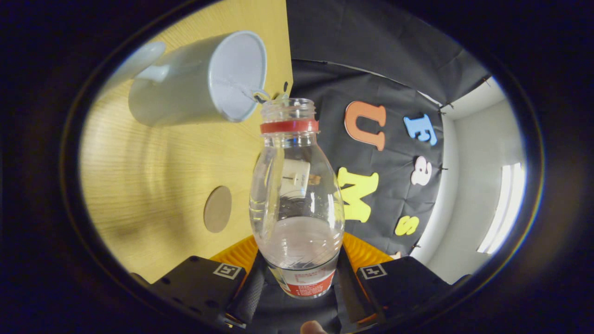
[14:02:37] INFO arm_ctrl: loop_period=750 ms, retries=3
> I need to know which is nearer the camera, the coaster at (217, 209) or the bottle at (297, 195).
bottle
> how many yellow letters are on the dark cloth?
two
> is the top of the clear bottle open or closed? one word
open
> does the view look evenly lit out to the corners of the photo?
no, the corners are black around the rounded fisheye view.
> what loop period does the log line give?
the loop period is 750 ms.
